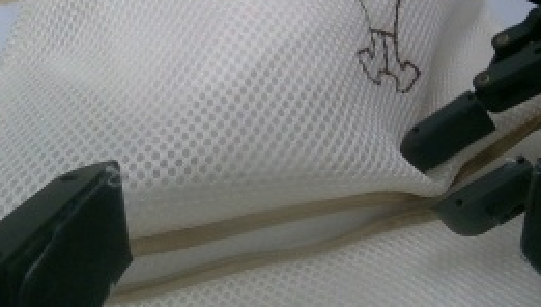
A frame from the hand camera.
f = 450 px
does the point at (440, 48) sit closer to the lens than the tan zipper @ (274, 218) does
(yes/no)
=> no
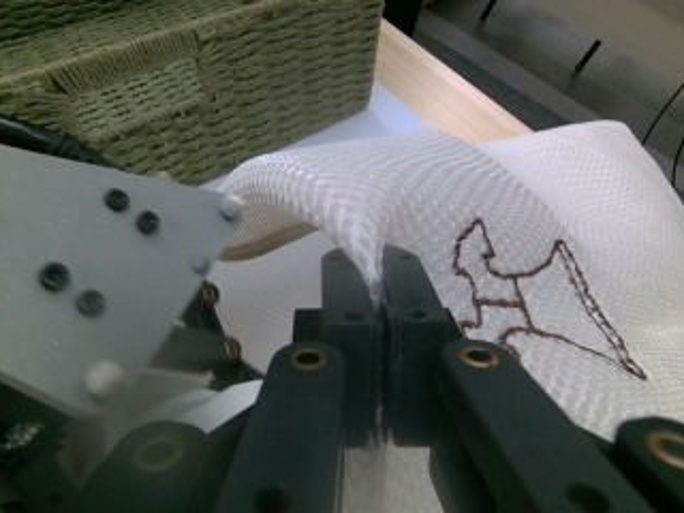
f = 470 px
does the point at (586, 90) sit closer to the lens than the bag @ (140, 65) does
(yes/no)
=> no
